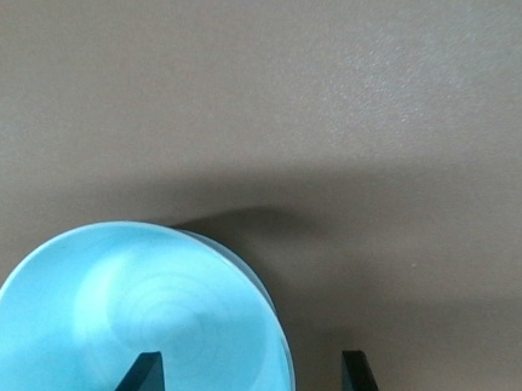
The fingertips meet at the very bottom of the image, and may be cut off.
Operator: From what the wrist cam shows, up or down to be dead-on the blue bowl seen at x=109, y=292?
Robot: Up.
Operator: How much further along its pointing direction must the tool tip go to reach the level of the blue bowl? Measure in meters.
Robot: 0.038 m.
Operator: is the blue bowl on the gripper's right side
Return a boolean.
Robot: False
